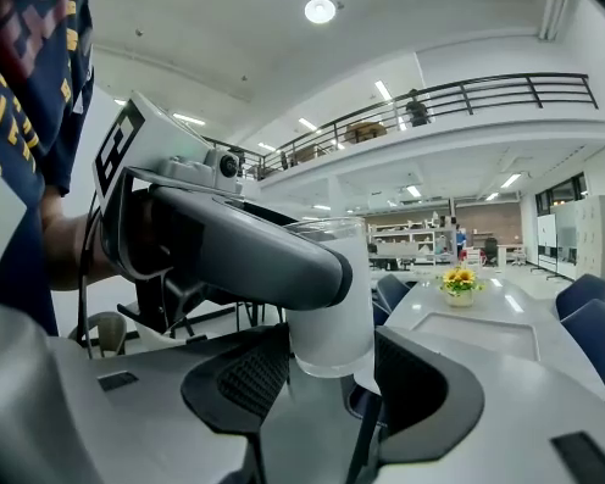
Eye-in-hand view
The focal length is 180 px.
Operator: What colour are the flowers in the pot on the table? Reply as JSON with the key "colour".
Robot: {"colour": "yellow"}
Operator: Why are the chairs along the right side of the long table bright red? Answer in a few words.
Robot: They aren't red; they're dark blue.
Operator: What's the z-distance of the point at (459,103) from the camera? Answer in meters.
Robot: around 2.00 m
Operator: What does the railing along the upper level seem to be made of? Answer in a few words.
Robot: Dark-painted metal
